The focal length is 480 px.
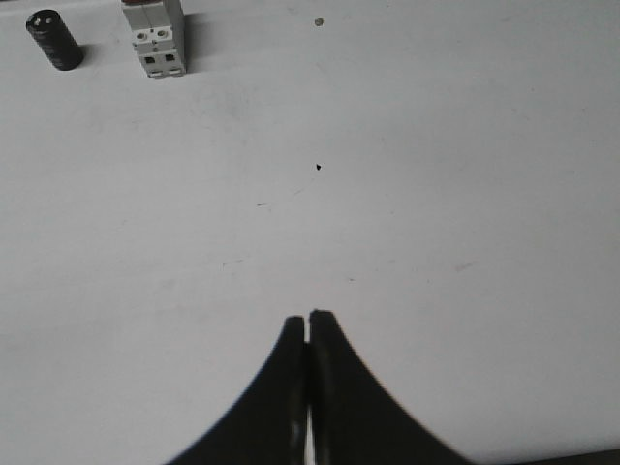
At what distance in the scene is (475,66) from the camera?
1.423 feet

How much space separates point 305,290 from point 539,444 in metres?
0.175

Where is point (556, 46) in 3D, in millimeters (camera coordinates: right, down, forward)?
(228, -159, 440)

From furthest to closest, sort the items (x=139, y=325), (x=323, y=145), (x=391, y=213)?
(x=323, y=145)
(x=391, y=213)
(x=139, y=325)

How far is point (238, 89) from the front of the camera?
435mm

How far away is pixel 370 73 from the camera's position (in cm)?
43.6

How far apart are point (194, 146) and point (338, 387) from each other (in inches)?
14.00

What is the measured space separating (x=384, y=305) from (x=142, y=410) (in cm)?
17.6

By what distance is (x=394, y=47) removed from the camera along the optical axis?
0.448 metres

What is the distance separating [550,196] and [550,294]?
80 millimetres

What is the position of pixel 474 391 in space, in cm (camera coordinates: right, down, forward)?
(10.8, 11.0, 31.1)

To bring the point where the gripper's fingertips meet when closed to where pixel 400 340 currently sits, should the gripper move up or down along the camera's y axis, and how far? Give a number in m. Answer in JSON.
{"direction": "down", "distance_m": 0.050}

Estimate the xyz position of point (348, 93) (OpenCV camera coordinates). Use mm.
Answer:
(37, -114, 427)

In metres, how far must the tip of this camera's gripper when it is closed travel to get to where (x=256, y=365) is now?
0.221

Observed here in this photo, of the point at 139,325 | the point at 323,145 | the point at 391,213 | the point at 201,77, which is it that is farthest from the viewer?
the point at 201,77

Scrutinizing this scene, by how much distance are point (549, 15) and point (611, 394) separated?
13.50 inches

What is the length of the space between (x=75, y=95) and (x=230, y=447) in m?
0.449

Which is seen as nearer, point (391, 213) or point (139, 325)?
point (139, 325)

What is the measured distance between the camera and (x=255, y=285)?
1.149 ft

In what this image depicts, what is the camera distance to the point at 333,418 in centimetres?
7.2

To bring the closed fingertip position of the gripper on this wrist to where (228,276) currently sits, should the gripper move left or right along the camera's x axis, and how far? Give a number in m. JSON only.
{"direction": "left", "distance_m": 0.061}

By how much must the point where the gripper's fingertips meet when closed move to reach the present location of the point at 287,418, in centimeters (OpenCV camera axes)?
(-0.6, -0.2, -4.5)

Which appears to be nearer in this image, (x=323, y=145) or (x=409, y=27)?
(x=323, y=145)

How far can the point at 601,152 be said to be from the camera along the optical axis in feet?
1.272

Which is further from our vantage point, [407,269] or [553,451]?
[407,269]

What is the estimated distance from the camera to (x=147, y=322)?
0.342 m

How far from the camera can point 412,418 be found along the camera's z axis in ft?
0.238
